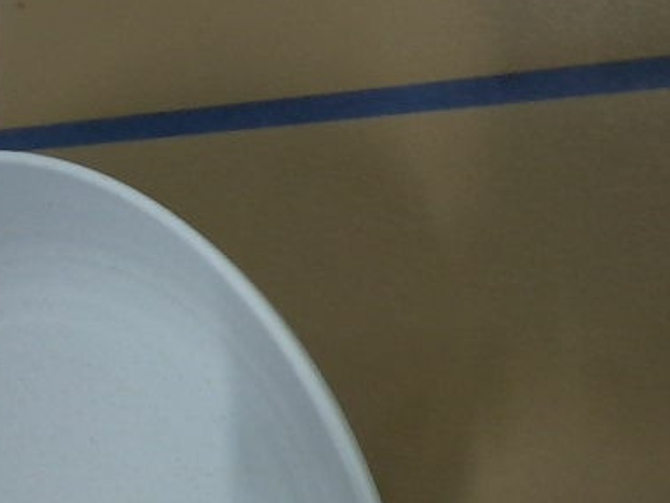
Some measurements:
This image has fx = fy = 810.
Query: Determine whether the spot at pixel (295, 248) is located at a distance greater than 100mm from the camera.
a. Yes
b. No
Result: a.
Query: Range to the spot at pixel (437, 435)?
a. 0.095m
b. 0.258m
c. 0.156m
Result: b.
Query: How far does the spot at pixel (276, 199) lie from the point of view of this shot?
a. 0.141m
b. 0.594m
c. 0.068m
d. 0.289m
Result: d.
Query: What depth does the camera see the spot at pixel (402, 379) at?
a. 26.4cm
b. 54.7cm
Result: a.
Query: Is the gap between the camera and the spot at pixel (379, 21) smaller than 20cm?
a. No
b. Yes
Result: a.
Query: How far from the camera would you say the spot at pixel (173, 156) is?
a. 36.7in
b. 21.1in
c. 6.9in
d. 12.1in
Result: d.
